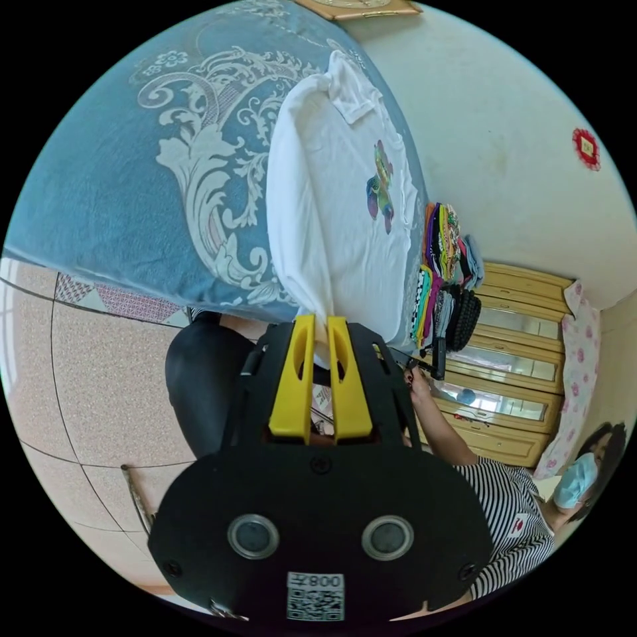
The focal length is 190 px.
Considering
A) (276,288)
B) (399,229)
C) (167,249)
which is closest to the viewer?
(167,249)

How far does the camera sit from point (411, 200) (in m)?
0.953

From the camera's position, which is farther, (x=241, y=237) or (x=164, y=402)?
(x=164, y=402)

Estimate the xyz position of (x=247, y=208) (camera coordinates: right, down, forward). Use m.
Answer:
(-0.102, -0.161, 0.218)

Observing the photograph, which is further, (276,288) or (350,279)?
(350,279)

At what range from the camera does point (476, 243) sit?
1864mm

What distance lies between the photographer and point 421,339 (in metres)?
1.400

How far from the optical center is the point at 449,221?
1260mm

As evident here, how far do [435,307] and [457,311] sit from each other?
0.246 metres

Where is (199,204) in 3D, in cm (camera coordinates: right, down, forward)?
(-14.4, -14.1, 16.5)

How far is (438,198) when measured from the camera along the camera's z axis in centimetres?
150.9

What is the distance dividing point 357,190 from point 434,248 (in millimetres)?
1261

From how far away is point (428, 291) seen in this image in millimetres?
1299

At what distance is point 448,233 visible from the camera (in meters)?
1.264

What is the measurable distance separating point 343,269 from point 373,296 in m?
0.217

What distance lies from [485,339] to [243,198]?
3.186 meters

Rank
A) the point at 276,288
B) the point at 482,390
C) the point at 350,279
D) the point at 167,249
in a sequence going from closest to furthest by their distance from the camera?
the point at 167,249 → the point at 276,288 → the point at 350,279 → the point at 482,390

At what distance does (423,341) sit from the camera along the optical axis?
149.2cm

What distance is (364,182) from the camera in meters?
0.463

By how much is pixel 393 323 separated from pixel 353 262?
19.48 inches

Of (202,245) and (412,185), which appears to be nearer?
(202,245)

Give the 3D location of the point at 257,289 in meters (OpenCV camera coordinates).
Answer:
(-0.098, -0.053, 0.275)

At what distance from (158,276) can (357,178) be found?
21.07 inches
